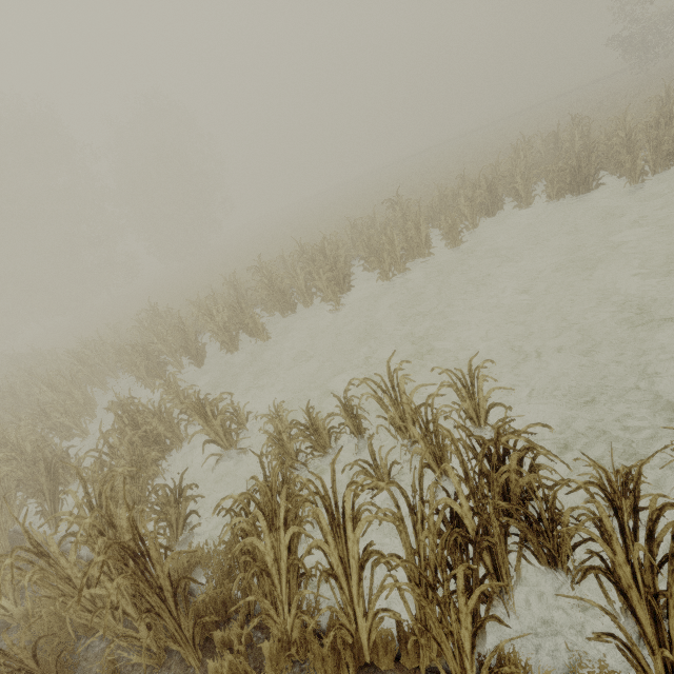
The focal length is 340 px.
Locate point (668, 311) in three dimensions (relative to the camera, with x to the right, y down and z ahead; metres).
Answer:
(5.84, -0.45, 5.94)

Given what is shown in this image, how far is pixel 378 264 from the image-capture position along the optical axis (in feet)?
34.7

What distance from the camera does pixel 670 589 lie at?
2189mm

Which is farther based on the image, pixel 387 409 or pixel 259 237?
pixel 259 237

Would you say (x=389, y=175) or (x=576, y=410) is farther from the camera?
(x=389, y=175)

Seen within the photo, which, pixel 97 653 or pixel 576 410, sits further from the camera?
pixel 576 410

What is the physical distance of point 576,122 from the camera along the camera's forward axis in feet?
42.2

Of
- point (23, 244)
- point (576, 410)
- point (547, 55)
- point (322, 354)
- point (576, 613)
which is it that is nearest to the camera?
point (576, 613)

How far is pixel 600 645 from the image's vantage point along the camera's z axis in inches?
114

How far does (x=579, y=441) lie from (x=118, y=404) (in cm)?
981

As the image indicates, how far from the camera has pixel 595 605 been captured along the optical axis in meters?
2.46

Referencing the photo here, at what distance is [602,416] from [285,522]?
4539mm

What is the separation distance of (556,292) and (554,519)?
6523 mm

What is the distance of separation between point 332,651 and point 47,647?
3.69m

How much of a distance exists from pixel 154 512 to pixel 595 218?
1332 cm

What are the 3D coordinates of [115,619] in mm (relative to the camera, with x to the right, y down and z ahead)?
(-2552, 3255, 3879)

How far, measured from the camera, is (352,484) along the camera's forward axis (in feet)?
10.4

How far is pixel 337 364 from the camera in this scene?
8.72 meters

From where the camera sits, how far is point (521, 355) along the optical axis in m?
6.42

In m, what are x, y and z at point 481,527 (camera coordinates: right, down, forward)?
(1.32, 1.74, 3.08)

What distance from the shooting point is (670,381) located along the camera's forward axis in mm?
4797

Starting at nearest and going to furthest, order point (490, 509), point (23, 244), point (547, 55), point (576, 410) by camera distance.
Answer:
point (490, 509) < point (576, 410) < point (23, 244) < point (547, 55)
